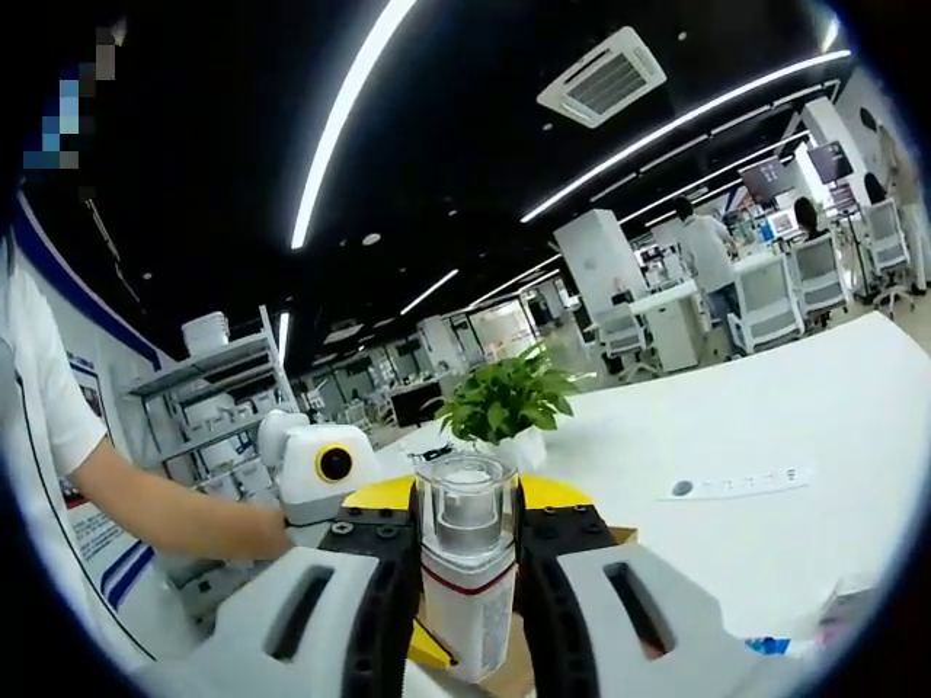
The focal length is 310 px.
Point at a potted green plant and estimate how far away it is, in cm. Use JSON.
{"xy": [509, 400], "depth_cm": 74.0}
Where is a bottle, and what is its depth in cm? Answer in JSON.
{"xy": [466, 531], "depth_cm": 8.2}
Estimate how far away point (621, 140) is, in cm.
265.7
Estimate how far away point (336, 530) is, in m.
0.065
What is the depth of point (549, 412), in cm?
74.6
